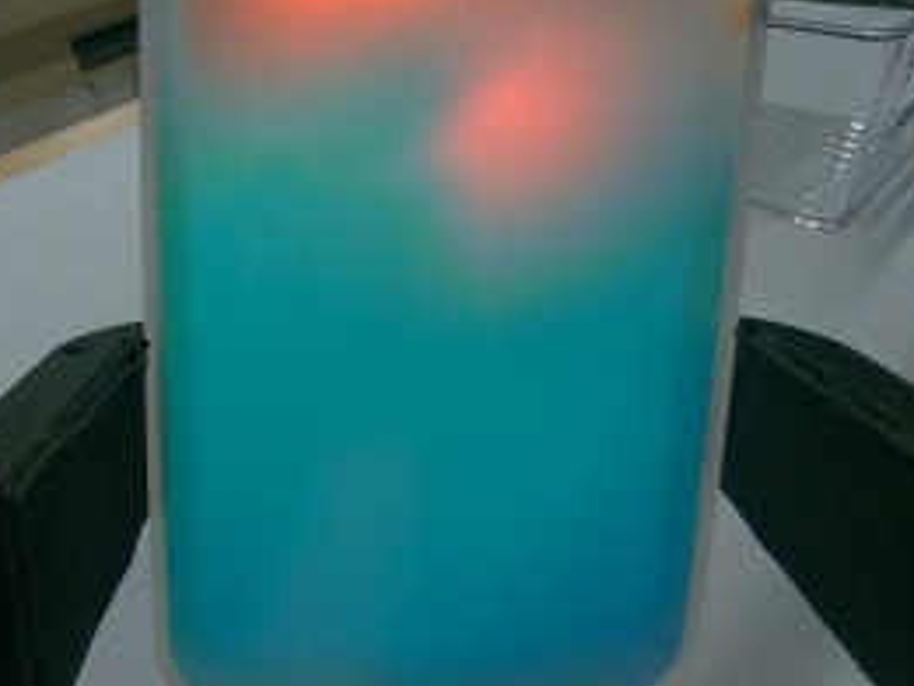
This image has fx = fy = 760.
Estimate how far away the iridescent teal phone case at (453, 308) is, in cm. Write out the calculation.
Actual span: about 6.5 cm
Edges: (148, 308), (719, 308)
Span in the image = 719 - 148 = 571 px
Depth = focal length * actual span / span in the image = 760 * 6.5 / 571 = 8.7 cm
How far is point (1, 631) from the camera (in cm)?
6.7
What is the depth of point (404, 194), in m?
0.083
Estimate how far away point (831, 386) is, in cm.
8.1
